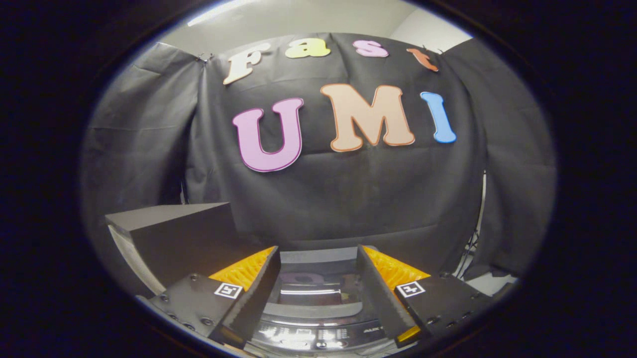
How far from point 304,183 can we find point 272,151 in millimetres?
175

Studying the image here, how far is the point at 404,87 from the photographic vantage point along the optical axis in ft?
1.735

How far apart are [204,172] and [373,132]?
0.718 metres

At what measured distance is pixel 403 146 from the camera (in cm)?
54.8

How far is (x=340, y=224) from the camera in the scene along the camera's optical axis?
590mm

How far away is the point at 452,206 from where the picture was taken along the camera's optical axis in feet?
1.894

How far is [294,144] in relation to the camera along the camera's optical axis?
1.793 feet

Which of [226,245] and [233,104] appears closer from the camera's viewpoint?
[226,245]

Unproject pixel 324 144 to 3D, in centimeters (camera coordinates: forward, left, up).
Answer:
(55.0, -0.7, 16.4)

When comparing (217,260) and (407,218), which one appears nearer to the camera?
(217,260)

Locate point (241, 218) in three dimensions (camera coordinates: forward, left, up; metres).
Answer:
(0.595, 0.330, -0.151)

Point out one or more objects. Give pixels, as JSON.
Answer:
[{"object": "glossy lid", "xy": [311, 291]}, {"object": "washing machine", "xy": [313, 311]}, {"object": "dark box-shaped block", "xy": [174, 233]}]

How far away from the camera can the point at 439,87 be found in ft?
1.732

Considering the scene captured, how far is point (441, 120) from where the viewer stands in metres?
0.544

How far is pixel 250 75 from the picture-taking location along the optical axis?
0.536 m

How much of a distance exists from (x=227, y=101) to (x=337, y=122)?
1.706ft

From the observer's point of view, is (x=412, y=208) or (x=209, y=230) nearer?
(x=209, y=230)

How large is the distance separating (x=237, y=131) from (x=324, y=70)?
1.530ft
